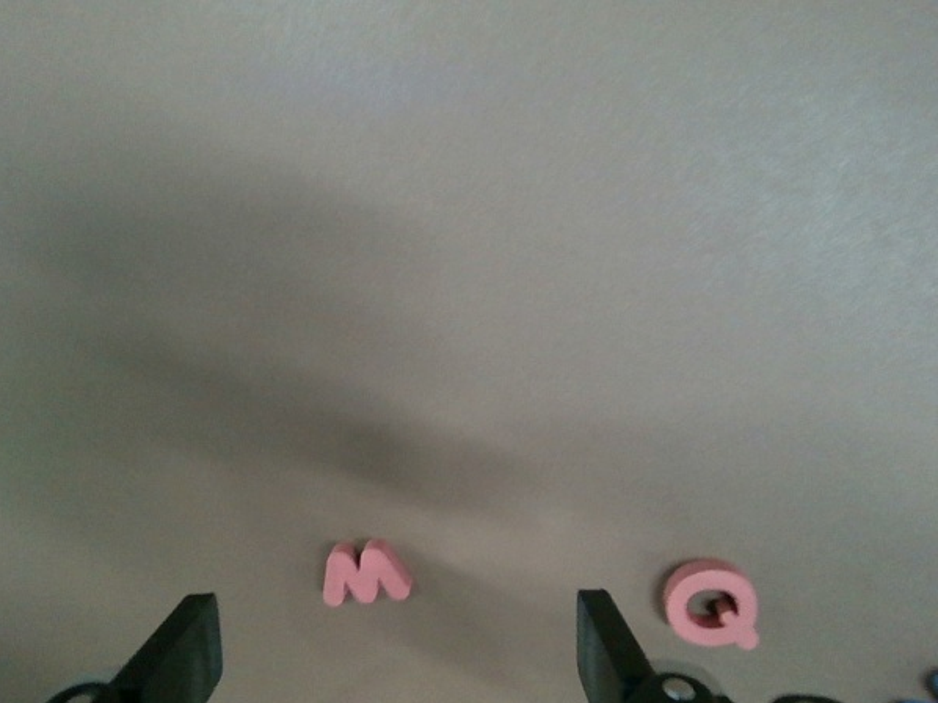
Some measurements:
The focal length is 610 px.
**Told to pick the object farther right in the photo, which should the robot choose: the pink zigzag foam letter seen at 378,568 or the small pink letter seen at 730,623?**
the small pink letter

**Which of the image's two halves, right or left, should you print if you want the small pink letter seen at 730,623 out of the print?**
left

